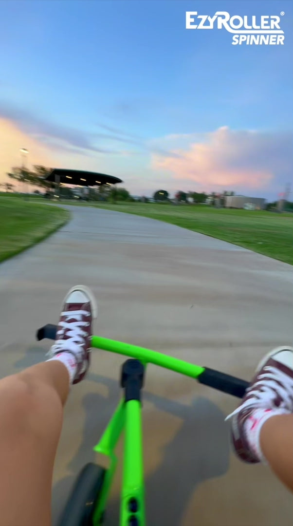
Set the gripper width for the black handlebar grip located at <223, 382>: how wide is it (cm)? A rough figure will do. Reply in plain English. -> Approximately 4 cm.
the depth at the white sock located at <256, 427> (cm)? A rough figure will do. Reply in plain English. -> That's 69 cm.
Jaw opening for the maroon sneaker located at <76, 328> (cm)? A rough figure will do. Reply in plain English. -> About 8 cm, judging by the image.
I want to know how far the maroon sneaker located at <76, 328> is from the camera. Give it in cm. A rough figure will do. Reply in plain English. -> Roughly 94 cm from the viewpoint.
